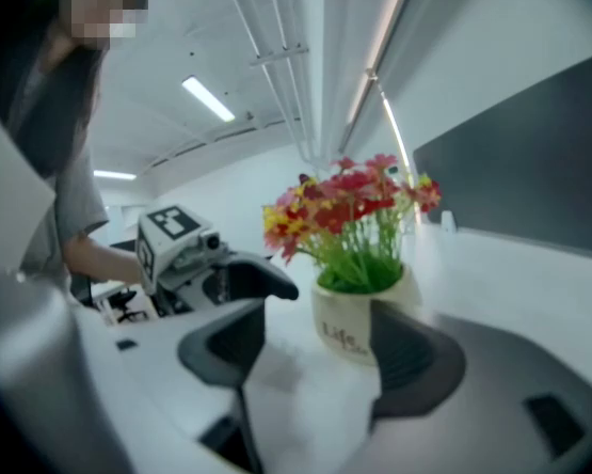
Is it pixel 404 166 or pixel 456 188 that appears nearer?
pixel 456 188

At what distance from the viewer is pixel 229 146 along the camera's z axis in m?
3.475

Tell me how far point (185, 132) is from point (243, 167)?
1.636 meters

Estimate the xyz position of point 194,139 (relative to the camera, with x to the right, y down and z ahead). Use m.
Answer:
(-2.589, -2.365, 3.313)

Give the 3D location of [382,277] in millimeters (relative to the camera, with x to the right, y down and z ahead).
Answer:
(75, 36, 127)

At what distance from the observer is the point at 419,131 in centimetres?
59.9

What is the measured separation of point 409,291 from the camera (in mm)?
120

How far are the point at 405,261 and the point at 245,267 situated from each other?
324mm

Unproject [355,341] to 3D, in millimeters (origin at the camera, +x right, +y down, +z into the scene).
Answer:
(49, 91, 121)

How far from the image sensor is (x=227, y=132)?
3.422 m

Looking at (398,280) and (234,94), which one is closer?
(398,280)

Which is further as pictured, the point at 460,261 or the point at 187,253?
the point at 460,261

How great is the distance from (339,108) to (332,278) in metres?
1.737

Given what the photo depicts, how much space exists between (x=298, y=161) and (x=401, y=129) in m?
2.849

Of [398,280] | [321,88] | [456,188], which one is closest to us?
[398,280]

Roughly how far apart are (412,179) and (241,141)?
150.51 inches

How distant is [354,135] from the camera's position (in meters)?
1.601

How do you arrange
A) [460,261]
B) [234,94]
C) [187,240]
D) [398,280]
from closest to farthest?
[398,280] < [187,240] < [460,261] < [234,94]

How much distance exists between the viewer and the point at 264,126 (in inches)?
130.04

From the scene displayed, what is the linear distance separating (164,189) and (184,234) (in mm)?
5328

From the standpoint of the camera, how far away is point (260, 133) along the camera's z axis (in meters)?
3.356

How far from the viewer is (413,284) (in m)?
0.126

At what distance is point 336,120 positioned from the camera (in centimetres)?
150.4
